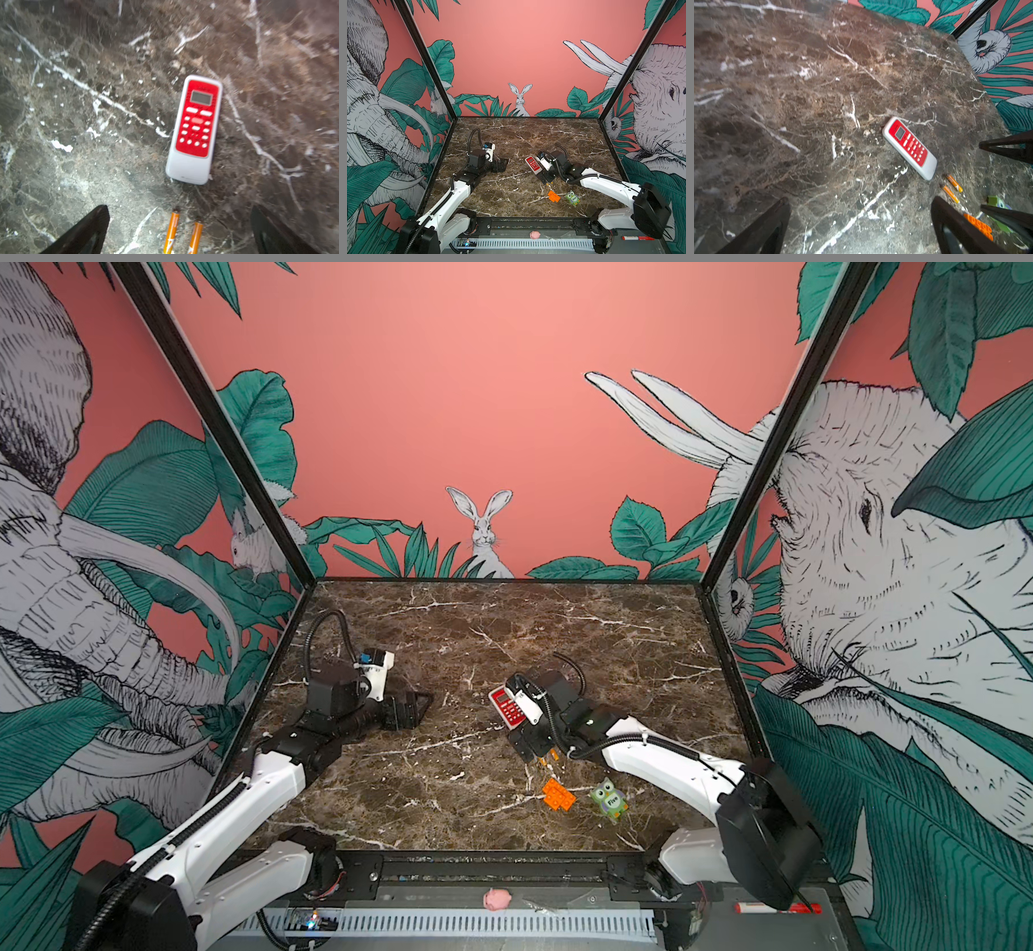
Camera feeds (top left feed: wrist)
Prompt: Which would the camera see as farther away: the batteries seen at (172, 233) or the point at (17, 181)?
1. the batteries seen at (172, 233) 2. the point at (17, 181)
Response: 2

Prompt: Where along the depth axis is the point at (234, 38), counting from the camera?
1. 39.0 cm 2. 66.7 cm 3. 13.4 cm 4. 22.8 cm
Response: 4

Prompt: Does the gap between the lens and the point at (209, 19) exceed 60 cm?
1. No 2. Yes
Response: 1

